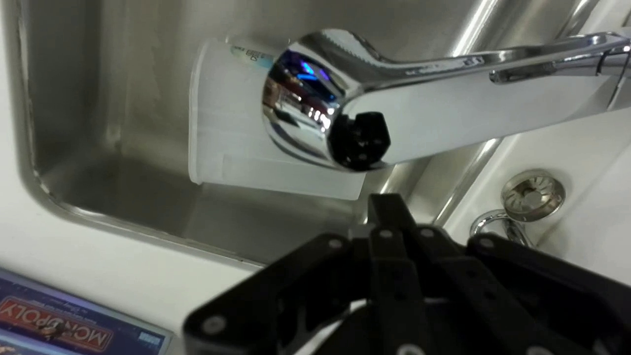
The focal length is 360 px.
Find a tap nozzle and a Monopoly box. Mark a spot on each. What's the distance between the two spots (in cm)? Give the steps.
Tap nozzle: pixel (443, 94), depth ≈ 13.5 cm
Monopoly box: pixel (64, 320), depth ≈ 42.5 cm
Gap in the image plane ≈ 39.7 cm
Depth gap = 42.5 - 13.5 = 29.0 cm
Straight-line distance = √(gap in the image plane² + depth gap²) = √(39.7² + 29.0²) = 49.2 cm
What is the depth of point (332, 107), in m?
0.128
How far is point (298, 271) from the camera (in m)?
0.104
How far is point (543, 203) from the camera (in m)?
0.353
